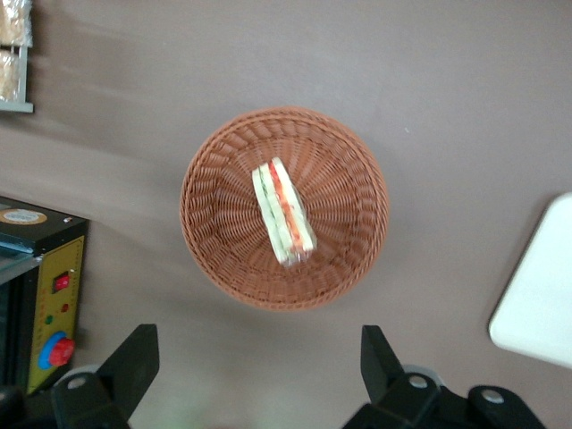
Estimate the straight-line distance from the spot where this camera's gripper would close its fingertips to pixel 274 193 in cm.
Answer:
30.6

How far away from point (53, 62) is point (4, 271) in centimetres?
30.4

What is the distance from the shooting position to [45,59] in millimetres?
498

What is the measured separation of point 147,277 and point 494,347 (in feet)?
1.952

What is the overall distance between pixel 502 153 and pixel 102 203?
614 mm

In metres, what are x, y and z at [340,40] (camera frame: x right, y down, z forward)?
(0.071, -0.246, 0.476)

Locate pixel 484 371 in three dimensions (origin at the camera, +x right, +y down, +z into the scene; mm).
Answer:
(338, 262, 592)

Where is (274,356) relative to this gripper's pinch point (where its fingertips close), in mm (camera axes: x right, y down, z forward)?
(-12, 186, 439)

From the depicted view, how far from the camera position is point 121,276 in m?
0.578

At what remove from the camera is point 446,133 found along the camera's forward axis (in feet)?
1.640

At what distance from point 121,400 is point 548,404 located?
0.749m

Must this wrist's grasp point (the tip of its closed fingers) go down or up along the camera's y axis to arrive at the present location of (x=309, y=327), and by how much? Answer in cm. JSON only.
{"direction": "down", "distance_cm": 13.1}

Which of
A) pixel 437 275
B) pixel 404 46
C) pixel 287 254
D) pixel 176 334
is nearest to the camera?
pixel 287 254

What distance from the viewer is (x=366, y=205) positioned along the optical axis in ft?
1.640

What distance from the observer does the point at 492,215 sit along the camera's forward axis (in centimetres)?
52.6

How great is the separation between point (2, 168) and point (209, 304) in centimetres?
38.9

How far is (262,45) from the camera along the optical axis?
481 mm

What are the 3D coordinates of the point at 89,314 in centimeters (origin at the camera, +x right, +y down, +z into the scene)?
(-34.5, 16.5, 59.8)

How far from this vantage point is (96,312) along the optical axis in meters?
0.596

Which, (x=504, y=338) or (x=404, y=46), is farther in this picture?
(x=504, y=338)

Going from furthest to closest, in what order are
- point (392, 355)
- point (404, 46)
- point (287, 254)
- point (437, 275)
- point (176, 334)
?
point (176, 334)
point (437, 275)
point (404, 46)
point (287, 254)
point (392, 355)

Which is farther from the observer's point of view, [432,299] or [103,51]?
[432,299]

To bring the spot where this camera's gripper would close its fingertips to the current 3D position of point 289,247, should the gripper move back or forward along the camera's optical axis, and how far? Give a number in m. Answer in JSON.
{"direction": "forward", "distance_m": 0.253}

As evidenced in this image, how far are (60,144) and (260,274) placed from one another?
1.205 ft

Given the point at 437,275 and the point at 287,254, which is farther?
the point at 437,275

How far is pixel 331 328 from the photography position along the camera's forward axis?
585 mm

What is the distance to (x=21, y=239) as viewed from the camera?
437 mm
